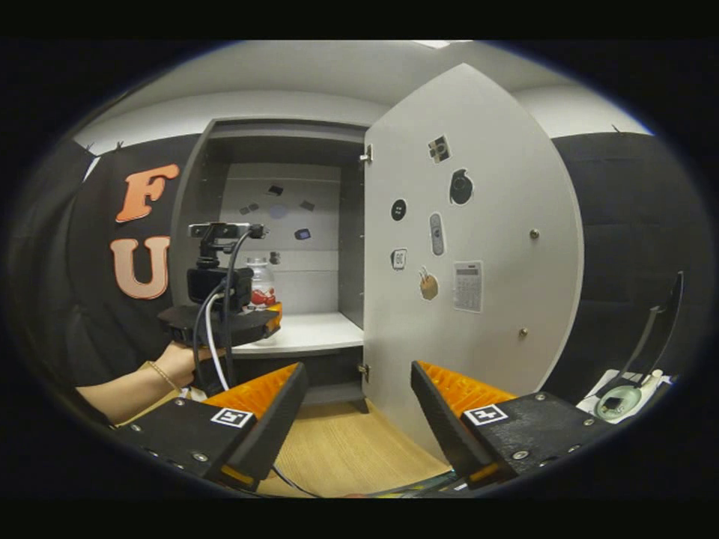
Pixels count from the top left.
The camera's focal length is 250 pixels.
what depth is the spot at 457,135 at
Use m.
Roughly 0.213 m from the viewpoint.
How much distance lies between the spot at 281,160 and the spot at 515,214, point to point? Use m.
The distance is about 0.675 m.
Need depth of the spot at 436,326 from the camera. Use m.
0.270 m from the camera.
How far does the spot at 281,160 lie from the point of view of this shot? Use m.
About 0.630 m.
Quick one: the spot at 305,323 or the spot at 488,311, which is farther out from the camera?
the spot at 305,323
